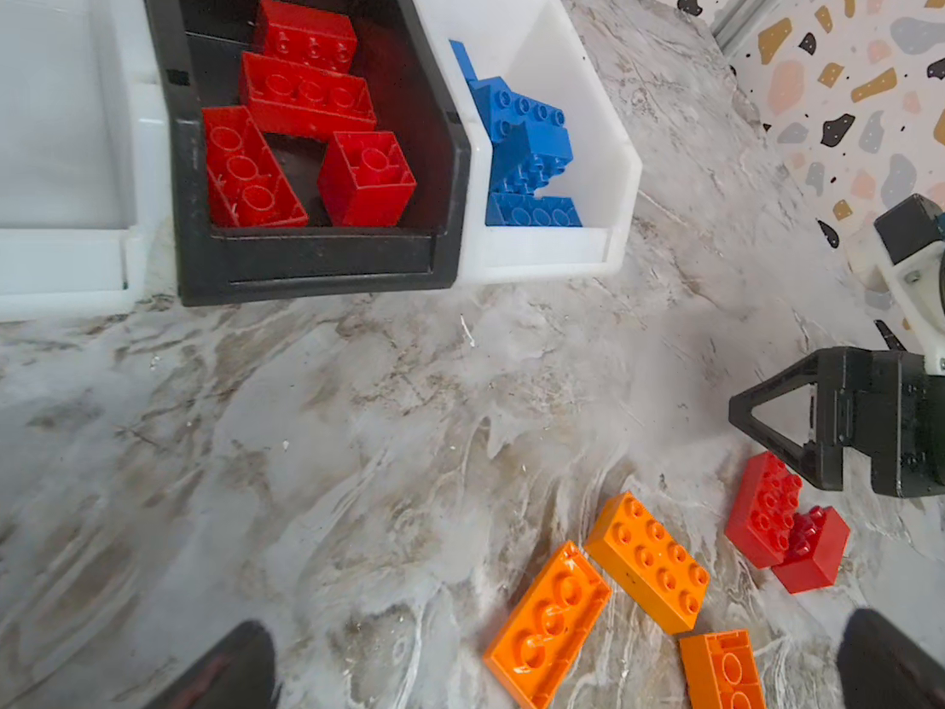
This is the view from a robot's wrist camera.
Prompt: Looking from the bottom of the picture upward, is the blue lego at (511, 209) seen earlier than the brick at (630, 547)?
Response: no

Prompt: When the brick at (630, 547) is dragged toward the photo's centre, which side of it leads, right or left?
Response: left

